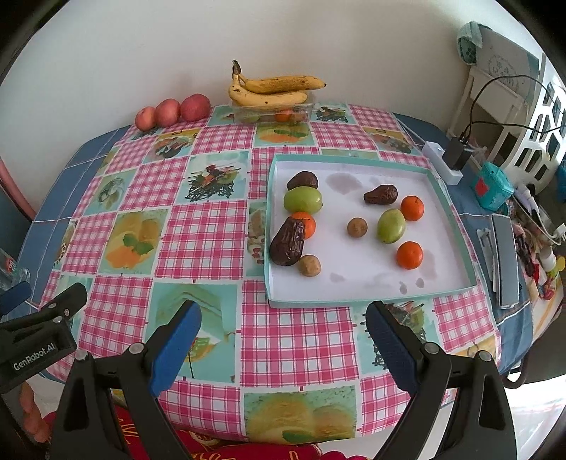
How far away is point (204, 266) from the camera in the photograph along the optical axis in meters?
0.262

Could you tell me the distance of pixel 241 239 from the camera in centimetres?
28.3

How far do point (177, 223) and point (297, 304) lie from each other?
0.211 meters

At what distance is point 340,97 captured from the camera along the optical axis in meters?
0.493

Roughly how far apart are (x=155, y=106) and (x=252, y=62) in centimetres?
31.8

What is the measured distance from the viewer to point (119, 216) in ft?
1.001

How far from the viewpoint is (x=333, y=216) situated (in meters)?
0.297

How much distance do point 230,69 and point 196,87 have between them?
10.7 centimetres

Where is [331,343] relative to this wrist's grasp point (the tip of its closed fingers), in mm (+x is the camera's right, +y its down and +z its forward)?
(52, 71, 83)

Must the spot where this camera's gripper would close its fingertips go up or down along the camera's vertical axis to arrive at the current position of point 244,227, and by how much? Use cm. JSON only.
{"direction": "up", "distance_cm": 5.7}

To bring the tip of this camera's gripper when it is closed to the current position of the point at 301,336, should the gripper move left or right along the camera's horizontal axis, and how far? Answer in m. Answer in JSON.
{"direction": "right", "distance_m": 0.020}

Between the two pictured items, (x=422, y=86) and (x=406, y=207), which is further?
(x=422, y=86)

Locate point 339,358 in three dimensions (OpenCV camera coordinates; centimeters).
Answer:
(6.1, 12.3, 20.2)

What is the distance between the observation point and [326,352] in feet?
0.679

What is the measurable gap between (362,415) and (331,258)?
0.193 metres

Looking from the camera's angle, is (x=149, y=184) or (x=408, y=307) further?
(x=149, y=184)

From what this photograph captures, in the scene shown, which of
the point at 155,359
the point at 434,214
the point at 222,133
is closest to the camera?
the point at 155,359

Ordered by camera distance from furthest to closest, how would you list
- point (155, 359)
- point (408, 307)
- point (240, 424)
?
point (408, 307), point (240, 424), point (155, 359)

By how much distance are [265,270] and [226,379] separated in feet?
0.414

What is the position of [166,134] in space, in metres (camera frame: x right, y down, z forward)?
(-0.285, -0.266, 0.430)

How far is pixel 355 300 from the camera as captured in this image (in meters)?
0.226

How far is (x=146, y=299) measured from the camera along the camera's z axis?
233 mm

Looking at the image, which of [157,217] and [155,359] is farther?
[157,217]

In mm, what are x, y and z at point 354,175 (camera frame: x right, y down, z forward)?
(123, -114, 343)

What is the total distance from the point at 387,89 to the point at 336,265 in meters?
0.560

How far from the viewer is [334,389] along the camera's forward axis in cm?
18.2

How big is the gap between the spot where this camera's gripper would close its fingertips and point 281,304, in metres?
0.093
